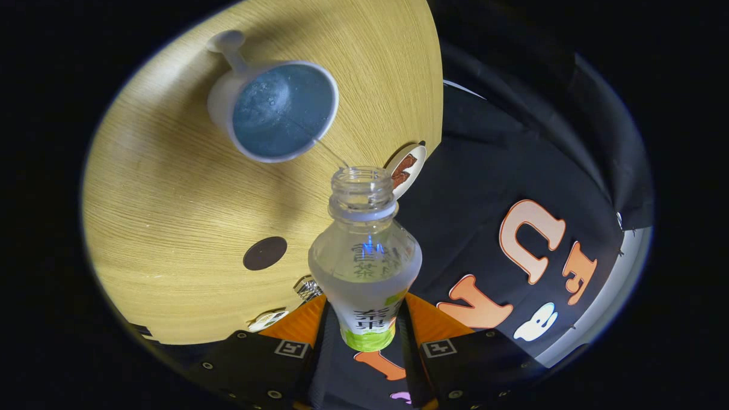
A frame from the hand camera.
[request] Between the coaster at x=408, y=168 and the open juice bottle at x=364, y=252, what's closest to the camera?
[reply] The open juice bottle.
[request] Tell me the distance between the camera and pixel x=201, y=216.
[reply] 7.6 in.
[request] pixel x=476, y=324 or pixel x=230, y=216 nearer to camera
[reply] Pixel x=230, y=216.
[request] what is distance between the coaster at x=408, y=168 and the open juice bottle at x=364, y=252
[reply] 18.0 in.
[request] what is distance of pixel x=351, y=291 to the camera
[reply] 3.3 in.
[request] What is the range offset of pixel x=246, y=197 behind pixel x=206, y=198?
[reply] 1.9 in.
[request] Guess how far pixel x=402, y=199 is from the lens.
[reply] 29.3 in.
